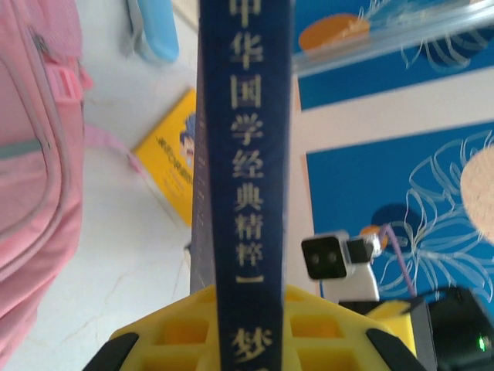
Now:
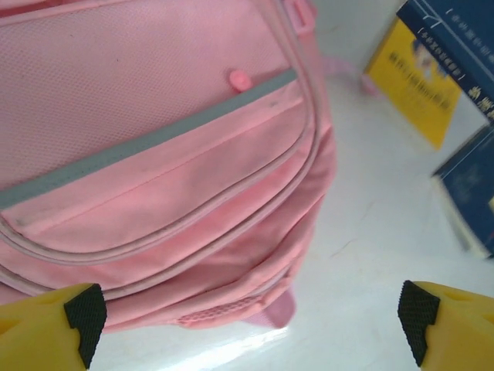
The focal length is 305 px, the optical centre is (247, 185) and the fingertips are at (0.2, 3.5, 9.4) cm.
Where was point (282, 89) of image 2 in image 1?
[20, 158]
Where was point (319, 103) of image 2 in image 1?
[68, 177]
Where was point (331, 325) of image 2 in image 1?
out of view
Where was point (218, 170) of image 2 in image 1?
out of view
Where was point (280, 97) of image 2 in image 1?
[14, 167]
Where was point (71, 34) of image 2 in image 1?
out of view
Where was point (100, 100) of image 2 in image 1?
out of view
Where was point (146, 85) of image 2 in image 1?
out of view
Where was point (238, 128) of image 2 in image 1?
out of view
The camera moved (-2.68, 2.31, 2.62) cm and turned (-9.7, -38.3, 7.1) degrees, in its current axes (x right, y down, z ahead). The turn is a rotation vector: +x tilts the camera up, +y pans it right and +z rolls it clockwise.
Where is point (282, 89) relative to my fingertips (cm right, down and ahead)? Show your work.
Same point in image 1: (20, 158)
Lens distortion: small
With the camera's turn undone = (20, 158) rotated by (9.7, 38.3, -7.1) degrees = (250, 126)
Shift in y = 126 - 89 = 37 px
Pixels from centre = 126 - 185 = -59 px
Depth = (focal length × move down - pixels from centre × move ahead) / shift = (305 × 2.31 - (-59) × 2.62) / 37 = (704.55 - (-154.58)) / 37 = 859.13 / 37 = 23.2 cm
Right of the camera = (x - centre x) × depth / focal length = (282 - 247) × 23.2 / 305 = 2.7 cm
Down from the camera = (y - centre y) × depth / focal length = (89 - 185) × 23.2 / 305 = -7.3 cm
From the fingertips = (right, down, depth) - fingertips = (2.7, -7.3, 23.2) - (0.2, 3.5, 9.4) = (2.5, -10.8, 13.8) cm
Between the fingers? no
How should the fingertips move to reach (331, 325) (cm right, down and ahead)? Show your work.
Same point in image 1: out of view, so can't triangulate
Depth ≈ 31.4 cm
Right of the camera ≈ 8.8 cm
Down from the camera ≈ 14.6 cm
From the fingertips = (right, down, depth) - fingertips = (8.8, 14.6, 31.4) - (0.2, 3.5, 9.4) = (8.6, 11.1, 22.0) cm
Between the fingers? no
